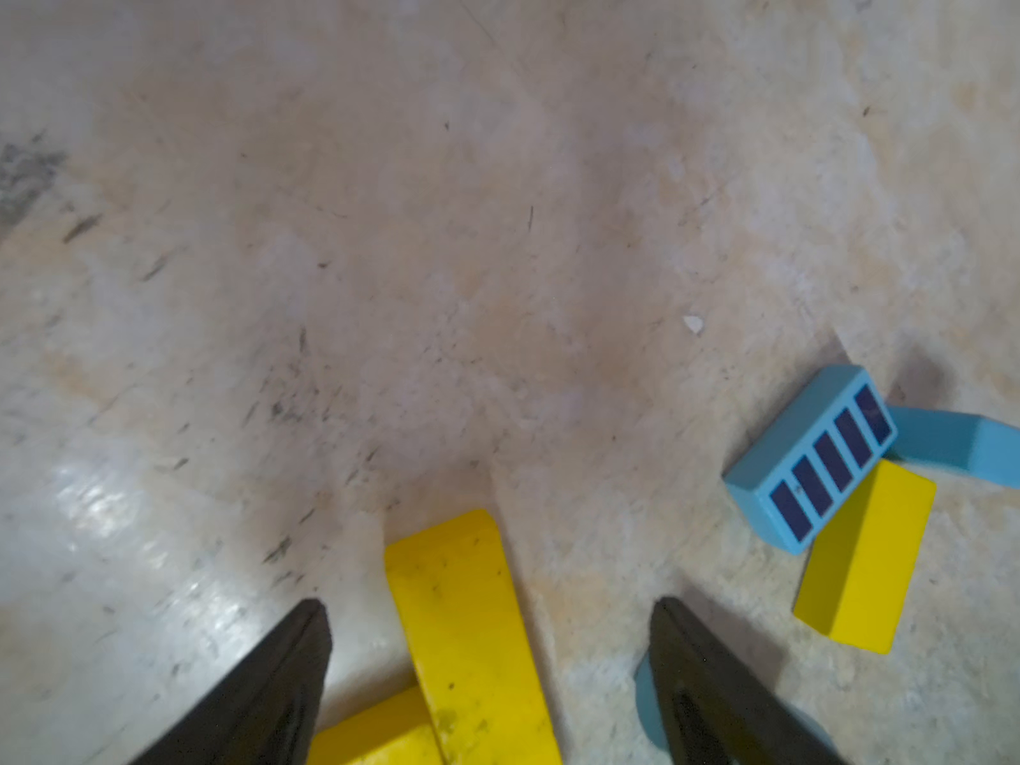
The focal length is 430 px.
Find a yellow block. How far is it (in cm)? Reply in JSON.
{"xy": [459, 568], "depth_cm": 10.9}
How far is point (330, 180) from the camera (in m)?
0.110
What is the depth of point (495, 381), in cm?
12.4
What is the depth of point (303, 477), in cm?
11.2
